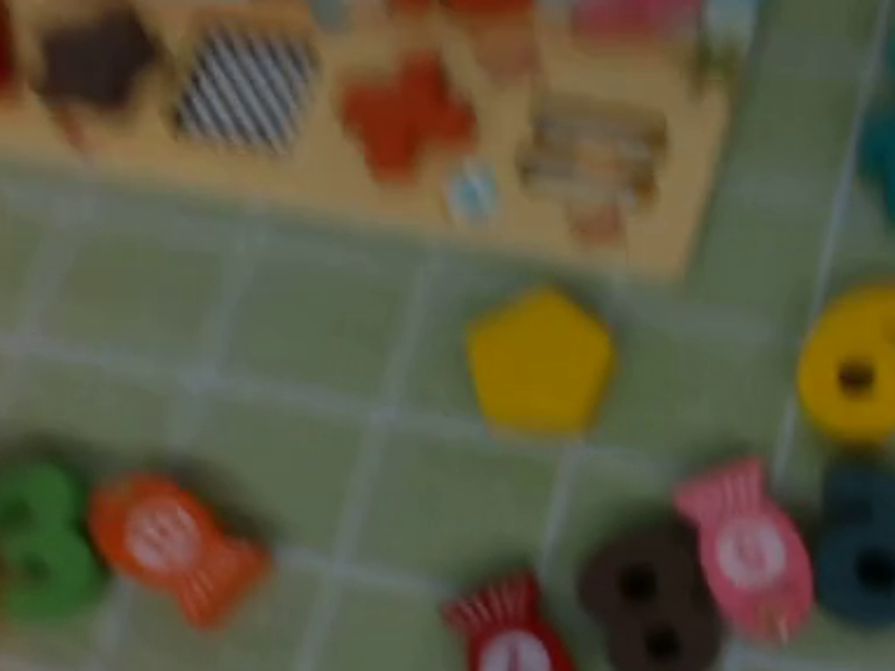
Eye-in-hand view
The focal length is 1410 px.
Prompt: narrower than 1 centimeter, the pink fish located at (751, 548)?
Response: Nope.

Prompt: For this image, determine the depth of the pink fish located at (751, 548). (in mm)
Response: Close to 341 millimeters.

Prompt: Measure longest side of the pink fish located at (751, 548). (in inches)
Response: About 1.7 inches, I think.

